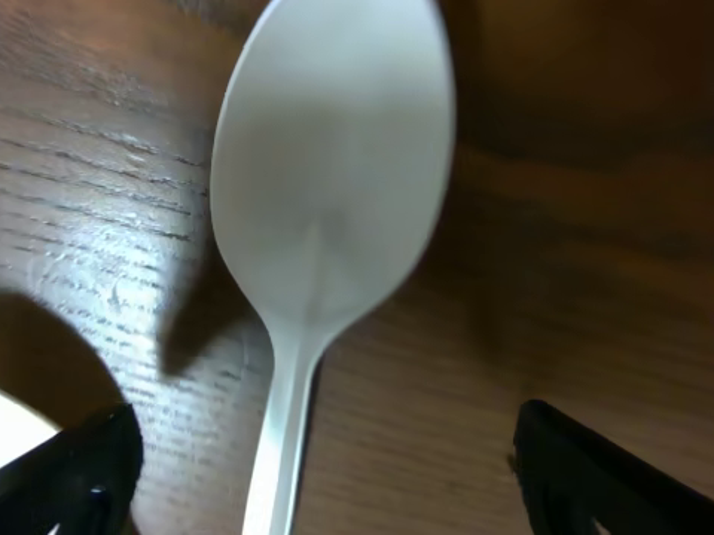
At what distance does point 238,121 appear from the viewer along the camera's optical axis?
0.072 metres

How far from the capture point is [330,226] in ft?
0.255

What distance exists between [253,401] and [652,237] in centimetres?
8.9

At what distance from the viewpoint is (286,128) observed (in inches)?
2.84

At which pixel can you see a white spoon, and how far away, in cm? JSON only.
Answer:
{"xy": [330, 193], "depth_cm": 7.6}

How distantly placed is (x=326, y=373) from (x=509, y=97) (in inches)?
2.58

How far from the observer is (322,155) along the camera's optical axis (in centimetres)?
7.3

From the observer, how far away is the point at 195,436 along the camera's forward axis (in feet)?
0.364

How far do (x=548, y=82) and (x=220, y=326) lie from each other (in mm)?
77

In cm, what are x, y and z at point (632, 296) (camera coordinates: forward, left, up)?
(10.2, -5.5, -0.6)

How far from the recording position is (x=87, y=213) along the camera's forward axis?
8.9 cm

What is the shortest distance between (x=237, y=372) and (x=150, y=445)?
3.1 cm

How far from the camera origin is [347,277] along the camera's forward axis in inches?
3.19

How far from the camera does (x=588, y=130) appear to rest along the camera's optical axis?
88 mm

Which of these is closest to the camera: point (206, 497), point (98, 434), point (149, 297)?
point (98, 434)

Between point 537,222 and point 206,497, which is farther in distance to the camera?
point 206,497

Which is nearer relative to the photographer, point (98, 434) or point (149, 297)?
point (98, 434)

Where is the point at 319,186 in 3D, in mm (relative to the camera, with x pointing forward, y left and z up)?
(75, 6, 13)
